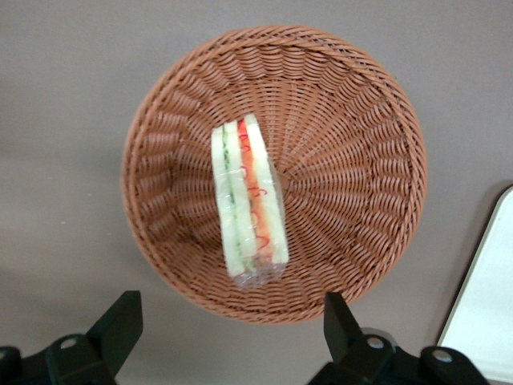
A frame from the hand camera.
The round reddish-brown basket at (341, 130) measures 29cm across.
